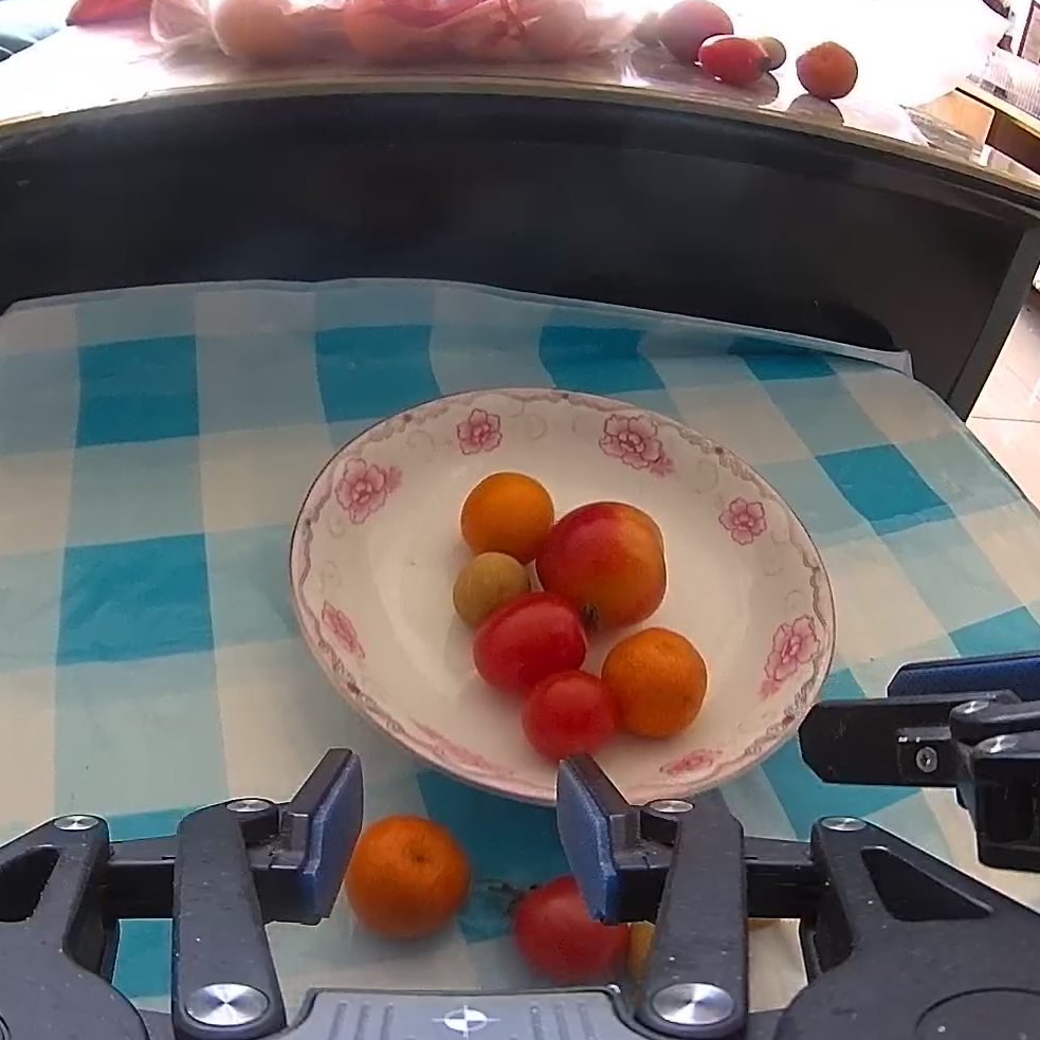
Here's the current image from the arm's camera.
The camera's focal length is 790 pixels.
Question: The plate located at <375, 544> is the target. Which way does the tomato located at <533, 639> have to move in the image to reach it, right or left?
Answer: left

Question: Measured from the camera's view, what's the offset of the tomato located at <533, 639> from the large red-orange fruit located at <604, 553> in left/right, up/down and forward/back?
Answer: left 0.023 m, down 0.026 m, back 0.010 m

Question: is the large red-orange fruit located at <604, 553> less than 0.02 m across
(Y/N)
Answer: N

